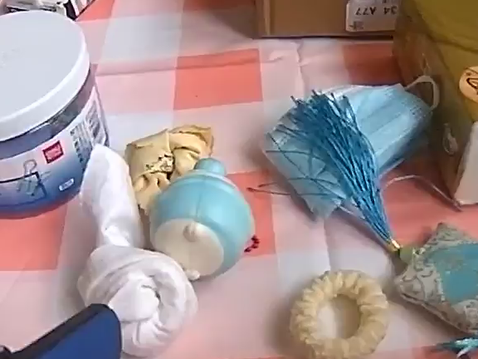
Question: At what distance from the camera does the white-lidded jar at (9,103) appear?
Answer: 10.6in

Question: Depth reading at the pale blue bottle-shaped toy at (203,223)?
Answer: 10.1in

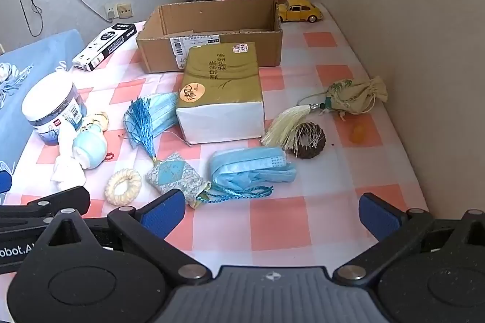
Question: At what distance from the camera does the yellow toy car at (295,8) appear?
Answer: 20.3in

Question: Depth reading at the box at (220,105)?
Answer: 10.9in

